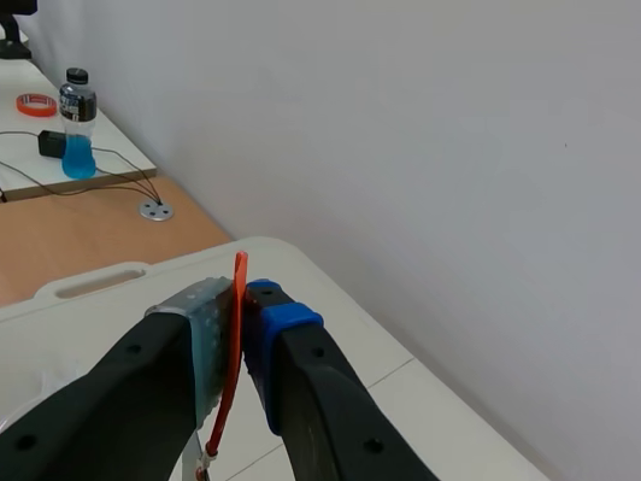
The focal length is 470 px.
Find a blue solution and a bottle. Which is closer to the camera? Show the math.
Blue solution: at (78, 165), depth ≈ 100.4 cm
Bottle: at (76, 97), depth ≈ 89.7 cm
Comparison: 89.7 < 100.4
Answer: bottle
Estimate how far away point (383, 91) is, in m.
0.651
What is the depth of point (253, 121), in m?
0.854
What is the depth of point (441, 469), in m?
0.473
